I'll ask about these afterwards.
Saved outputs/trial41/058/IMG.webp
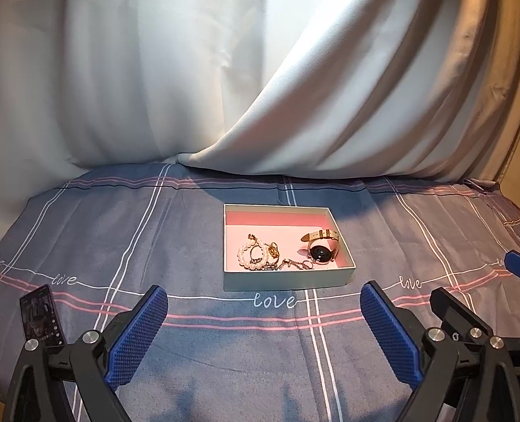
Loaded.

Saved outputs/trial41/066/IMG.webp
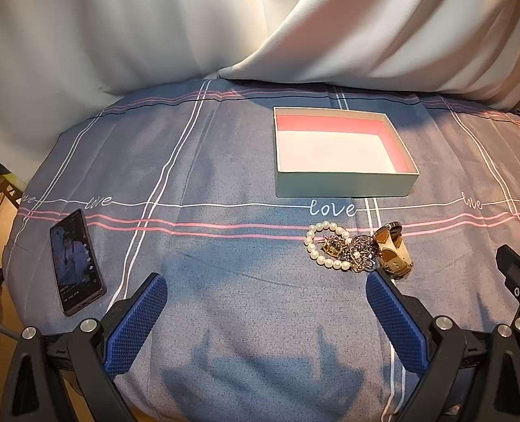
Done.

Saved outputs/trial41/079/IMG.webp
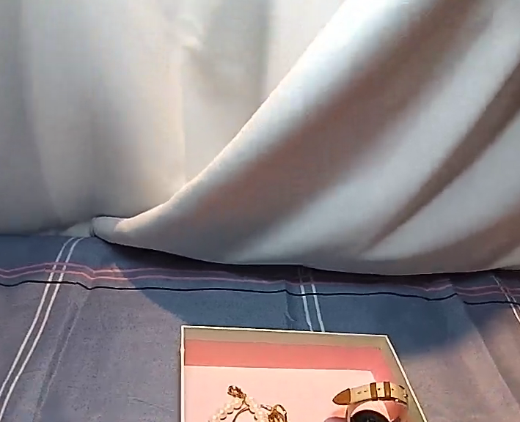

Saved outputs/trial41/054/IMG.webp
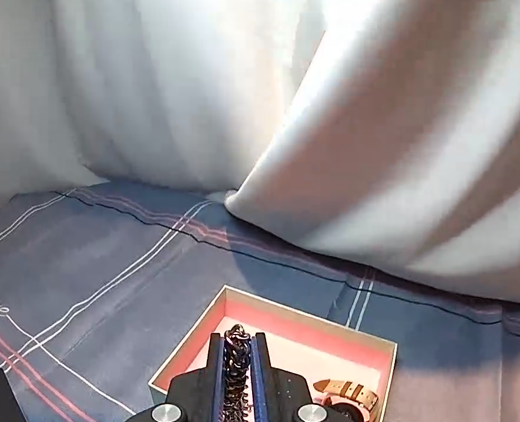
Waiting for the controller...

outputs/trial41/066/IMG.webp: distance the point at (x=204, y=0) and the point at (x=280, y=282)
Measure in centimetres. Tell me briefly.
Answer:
Around 48.3 cm, point to point.
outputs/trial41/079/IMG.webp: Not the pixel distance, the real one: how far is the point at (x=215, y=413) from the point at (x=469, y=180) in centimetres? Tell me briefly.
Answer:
They're about 34.6 cm apart.
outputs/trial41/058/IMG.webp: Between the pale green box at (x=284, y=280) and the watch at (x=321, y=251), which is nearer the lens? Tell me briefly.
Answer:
Closer: the pale green box
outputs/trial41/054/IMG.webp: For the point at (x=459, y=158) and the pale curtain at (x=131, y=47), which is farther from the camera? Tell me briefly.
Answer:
I think the pale curtain at (x=131, y=47).
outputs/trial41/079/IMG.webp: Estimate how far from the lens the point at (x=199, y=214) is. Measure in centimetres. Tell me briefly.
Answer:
Roughly 41.7 cm from the viewpoint.
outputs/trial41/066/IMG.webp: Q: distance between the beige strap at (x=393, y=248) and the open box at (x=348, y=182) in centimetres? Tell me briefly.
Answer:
Close to 10.8 cm.
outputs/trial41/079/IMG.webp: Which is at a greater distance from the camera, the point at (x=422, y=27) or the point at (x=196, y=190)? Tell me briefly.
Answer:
The point at (x=196, y=190) is the more distant one.
